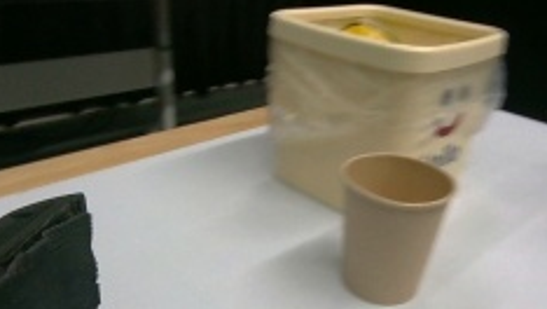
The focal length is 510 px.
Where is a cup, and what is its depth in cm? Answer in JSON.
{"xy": [393, 225], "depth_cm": 29.8}
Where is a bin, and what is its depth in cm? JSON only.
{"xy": [384, 92], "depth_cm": 36.7}
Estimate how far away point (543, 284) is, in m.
0.369
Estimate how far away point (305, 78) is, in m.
0.410
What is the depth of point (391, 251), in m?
0.310
